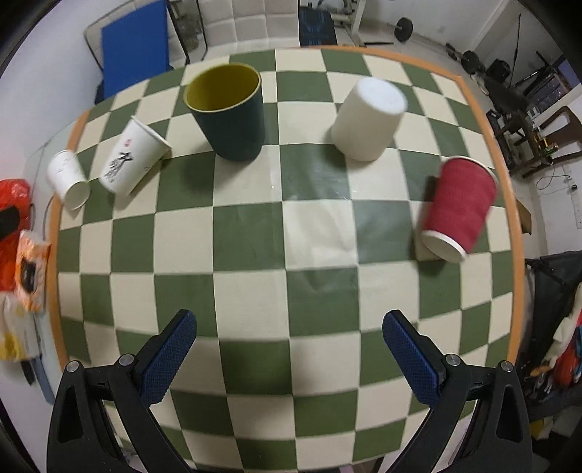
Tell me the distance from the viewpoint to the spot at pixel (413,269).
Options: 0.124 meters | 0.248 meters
0.248 meters
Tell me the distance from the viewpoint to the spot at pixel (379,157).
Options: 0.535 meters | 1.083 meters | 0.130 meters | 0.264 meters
0.264 meters
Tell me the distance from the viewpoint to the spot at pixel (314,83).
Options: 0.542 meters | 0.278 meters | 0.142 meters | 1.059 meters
0.278 meters
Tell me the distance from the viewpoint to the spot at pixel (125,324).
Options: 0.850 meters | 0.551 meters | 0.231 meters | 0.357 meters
0.231 meters
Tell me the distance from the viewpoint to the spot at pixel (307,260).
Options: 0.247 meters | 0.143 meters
0.247 meters
